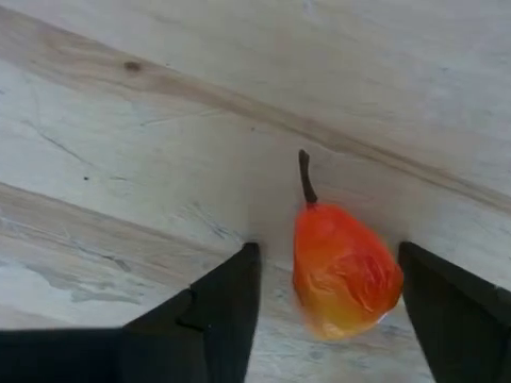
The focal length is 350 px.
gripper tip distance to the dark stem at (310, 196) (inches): 0.9
